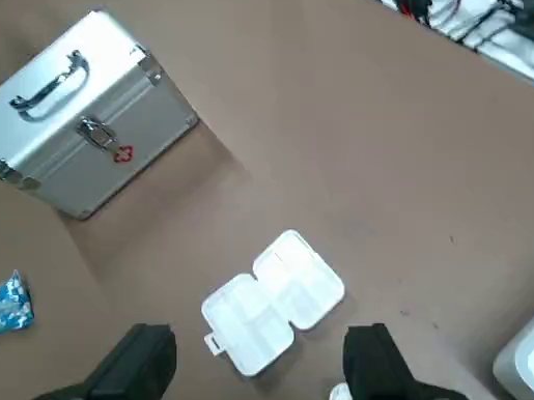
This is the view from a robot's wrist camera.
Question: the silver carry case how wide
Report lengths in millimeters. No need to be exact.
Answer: ~244mm

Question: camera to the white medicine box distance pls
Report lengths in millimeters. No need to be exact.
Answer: ~480mm

